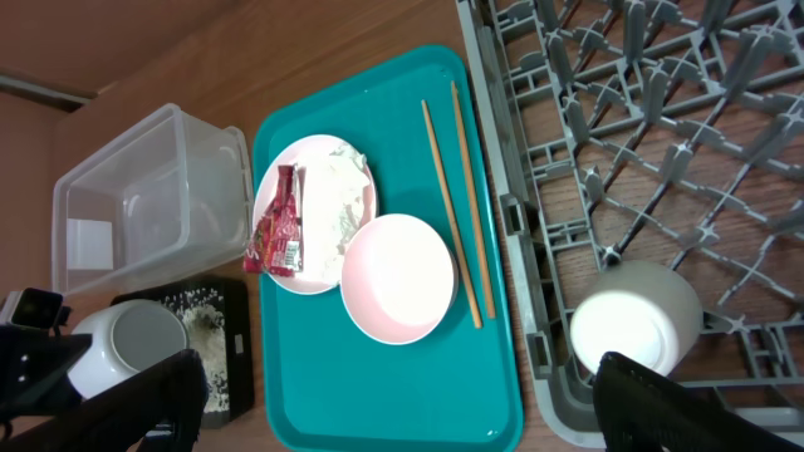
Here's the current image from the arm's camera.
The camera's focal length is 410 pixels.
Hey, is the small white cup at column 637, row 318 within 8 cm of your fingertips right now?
No
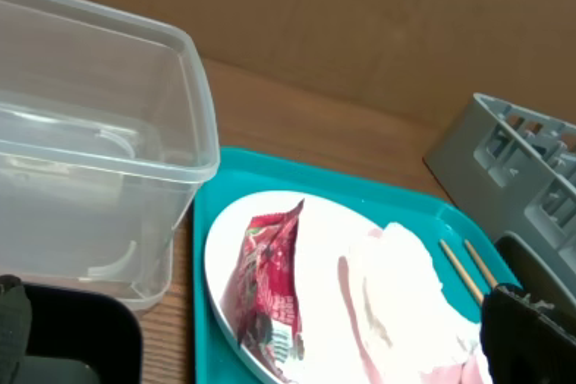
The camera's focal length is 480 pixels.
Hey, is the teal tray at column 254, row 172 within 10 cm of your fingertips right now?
No
